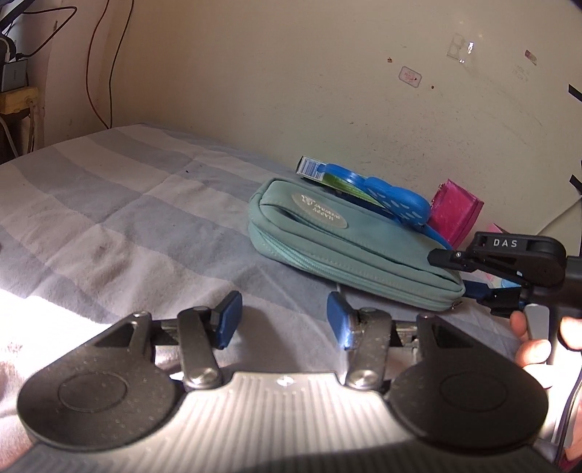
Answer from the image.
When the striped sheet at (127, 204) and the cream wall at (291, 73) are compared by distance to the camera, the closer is the striped sheet.
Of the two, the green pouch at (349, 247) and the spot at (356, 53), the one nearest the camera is the green pouch at (349, 247).
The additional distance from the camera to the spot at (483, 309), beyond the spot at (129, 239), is 7.1 cm.
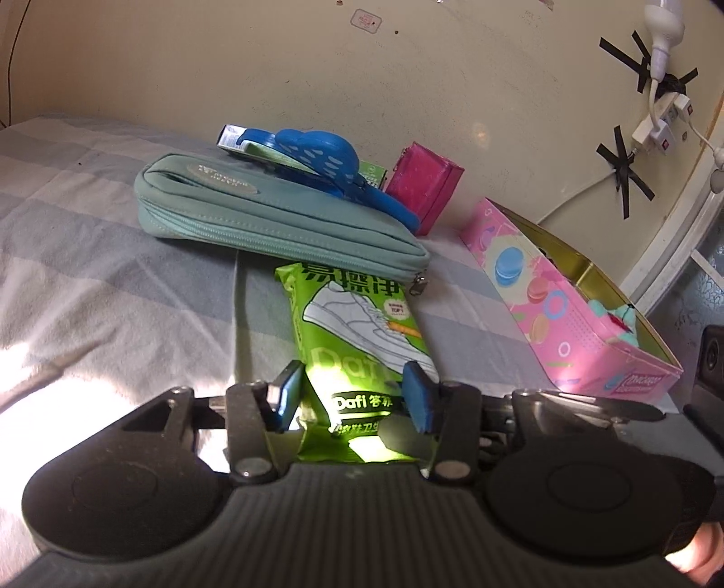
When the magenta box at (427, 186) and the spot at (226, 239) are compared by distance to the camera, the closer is the spot at (226, 239).
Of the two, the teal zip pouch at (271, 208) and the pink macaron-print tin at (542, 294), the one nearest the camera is the teal zip pouch.
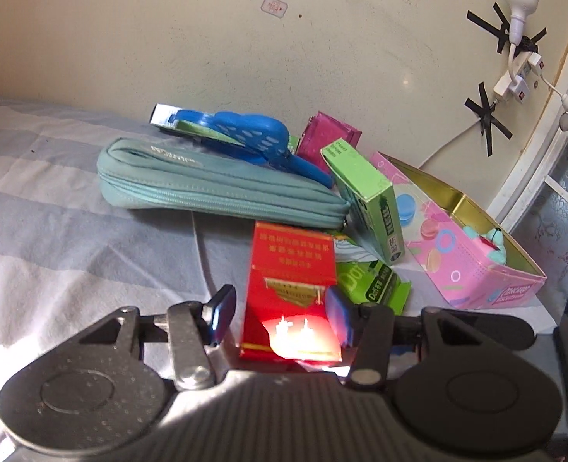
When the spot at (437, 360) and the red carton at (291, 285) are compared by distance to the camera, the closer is the spot at (437, 360).
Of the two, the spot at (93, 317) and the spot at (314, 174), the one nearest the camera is the spot at (93, 317).
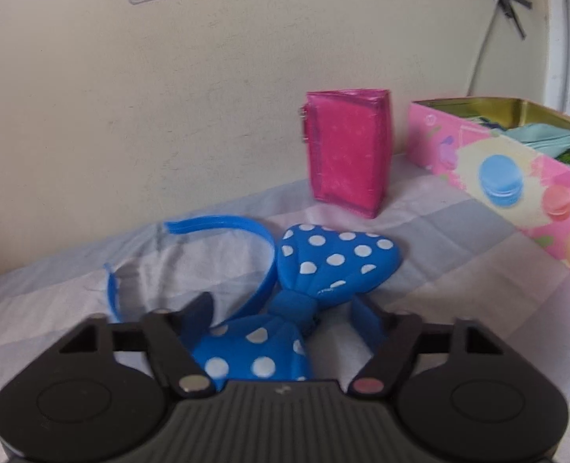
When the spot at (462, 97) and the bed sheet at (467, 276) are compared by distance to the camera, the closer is the bed sheet at (467, 276).
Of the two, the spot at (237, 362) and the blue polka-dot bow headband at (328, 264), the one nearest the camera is the spot at (237, 362).
